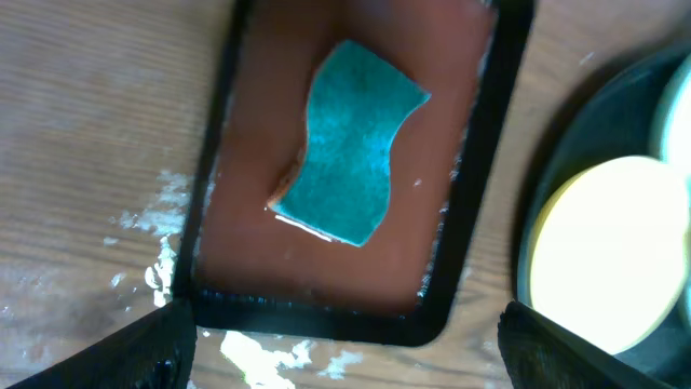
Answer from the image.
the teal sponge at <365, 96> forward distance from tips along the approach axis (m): 0.157
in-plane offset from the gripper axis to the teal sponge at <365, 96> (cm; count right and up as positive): (1.1, 3.0)
